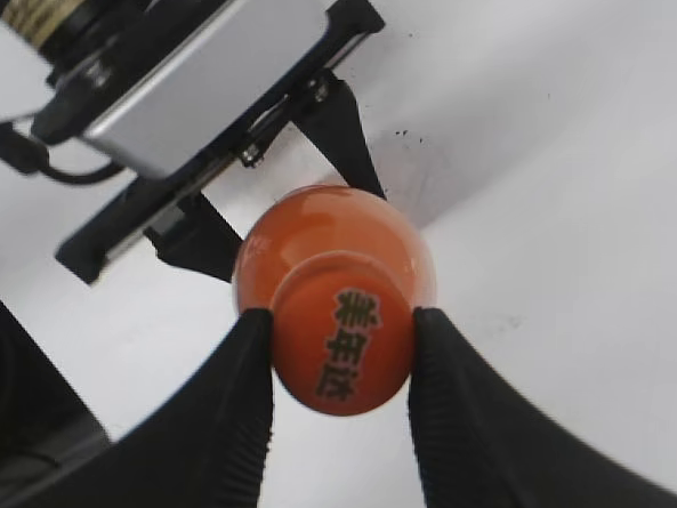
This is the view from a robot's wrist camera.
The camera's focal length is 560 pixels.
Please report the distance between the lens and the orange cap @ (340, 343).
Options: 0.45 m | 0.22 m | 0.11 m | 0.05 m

0.11 m

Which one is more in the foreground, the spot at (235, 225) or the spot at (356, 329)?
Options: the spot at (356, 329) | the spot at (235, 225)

the spot at (356, 329)

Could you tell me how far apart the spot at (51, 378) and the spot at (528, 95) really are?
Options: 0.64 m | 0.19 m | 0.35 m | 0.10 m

0.35 m

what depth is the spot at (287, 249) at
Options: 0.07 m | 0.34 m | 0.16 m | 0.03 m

0.16 m

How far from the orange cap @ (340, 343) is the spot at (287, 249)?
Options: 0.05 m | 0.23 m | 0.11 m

0.05 m

